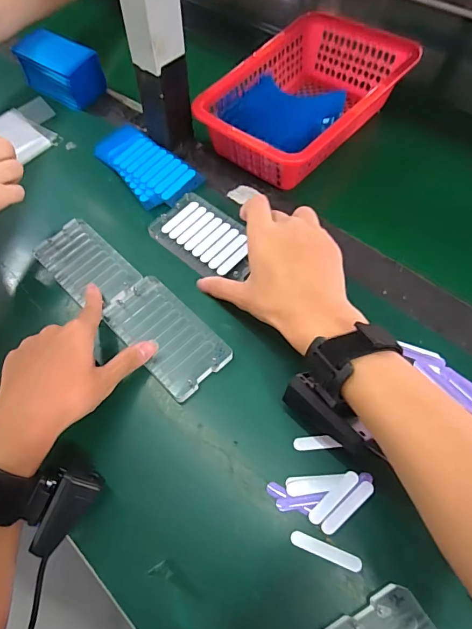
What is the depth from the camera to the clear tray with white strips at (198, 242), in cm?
42.6
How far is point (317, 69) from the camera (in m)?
0.433
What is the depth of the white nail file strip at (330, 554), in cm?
30.0
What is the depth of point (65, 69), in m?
0.541
